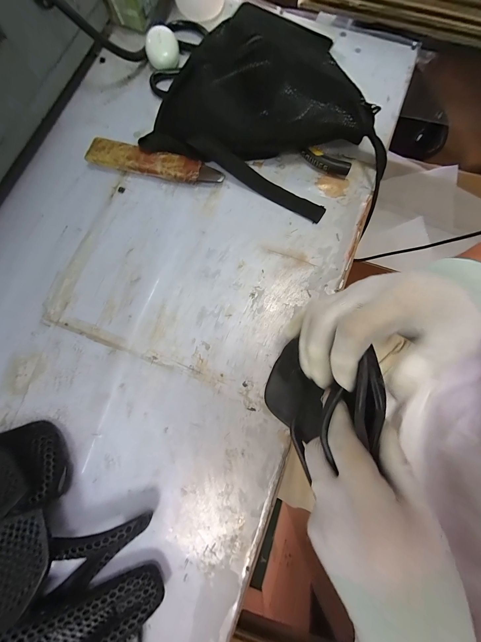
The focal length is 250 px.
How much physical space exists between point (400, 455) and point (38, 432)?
13.69 inches

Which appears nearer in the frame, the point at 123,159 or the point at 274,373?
the point at 274,373

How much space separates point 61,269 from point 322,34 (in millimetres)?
536

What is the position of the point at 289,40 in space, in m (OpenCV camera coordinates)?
(0.055, -0.316, 0.283)

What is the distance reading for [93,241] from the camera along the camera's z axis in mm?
331

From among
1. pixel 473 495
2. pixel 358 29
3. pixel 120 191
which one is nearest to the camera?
pixel 473 495

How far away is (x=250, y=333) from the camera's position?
12.10 inches

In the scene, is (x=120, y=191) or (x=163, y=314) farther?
(x=120, y=191)

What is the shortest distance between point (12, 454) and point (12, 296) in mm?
188

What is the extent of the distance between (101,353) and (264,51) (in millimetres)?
396

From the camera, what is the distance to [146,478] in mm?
277

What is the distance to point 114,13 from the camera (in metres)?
0.39

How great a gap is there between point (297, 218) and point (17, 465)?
412 millimetres

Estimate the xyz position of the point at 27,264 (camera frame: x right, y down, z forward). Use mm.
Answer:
(-276, -73, 325)

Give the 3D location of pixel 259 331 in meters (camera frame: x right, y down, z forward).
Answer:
(0.023, 0.013, 0.308)

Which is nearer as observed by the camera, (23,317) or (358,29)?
(23,317)

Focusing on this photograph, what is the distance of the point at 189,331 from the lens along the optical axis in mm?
308

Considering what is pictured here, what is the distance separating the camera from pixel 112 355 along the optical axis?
30.2 cm

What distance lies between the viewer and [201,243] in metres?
0.33

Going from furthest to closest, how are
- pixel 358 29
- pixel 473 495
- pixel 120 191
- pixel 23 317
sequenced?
1. pixel 358 29
2. pixel 120 191
3. pixel 23 317
4. pixel 473 495

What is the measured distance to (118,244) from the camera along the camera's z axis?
0.33 metres

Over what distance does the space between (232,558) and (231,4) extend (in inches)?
30.43

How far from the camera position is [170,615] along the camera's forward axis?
249 millimetres
